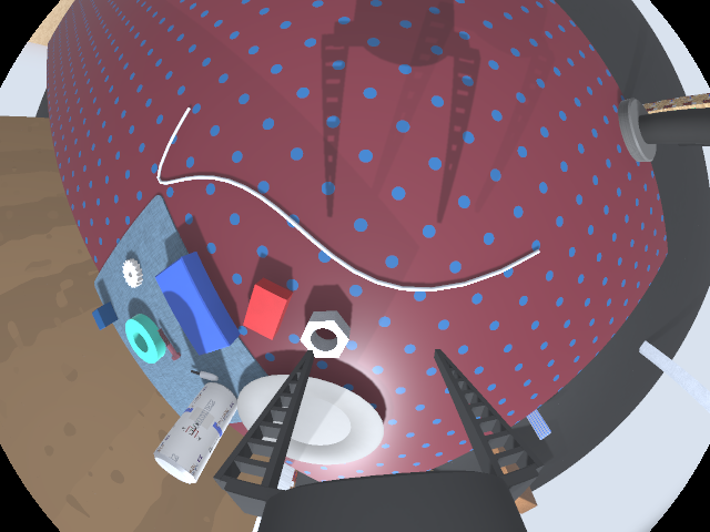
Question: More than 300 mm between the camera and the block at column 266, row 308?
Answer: No.

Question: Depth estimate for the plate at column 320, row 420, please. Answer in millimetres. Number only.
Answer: 260

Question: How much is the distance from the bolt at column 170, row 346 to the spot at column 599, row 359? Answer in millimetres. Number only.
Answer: 2466

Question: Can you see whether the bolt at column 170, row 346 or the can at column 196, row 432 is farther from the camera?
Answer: bolt

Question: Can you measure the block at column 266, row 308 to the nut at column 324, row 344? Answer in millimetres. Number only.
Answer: 64

